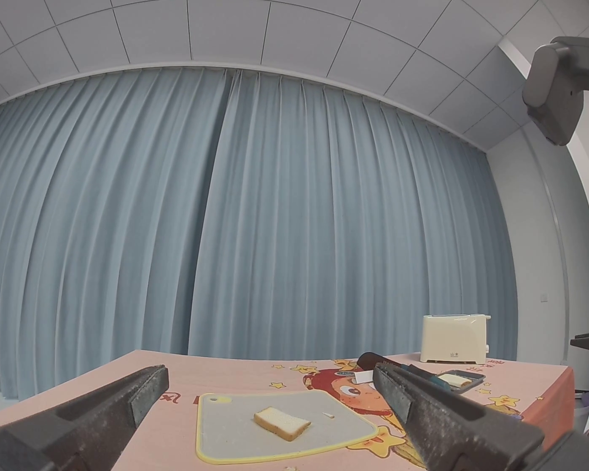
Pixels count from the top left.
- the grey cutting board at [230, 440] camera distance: 0.196m.
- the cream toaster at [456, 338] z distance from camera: 0.588m.
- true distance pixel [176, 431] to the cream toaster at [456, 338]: 0.796m.
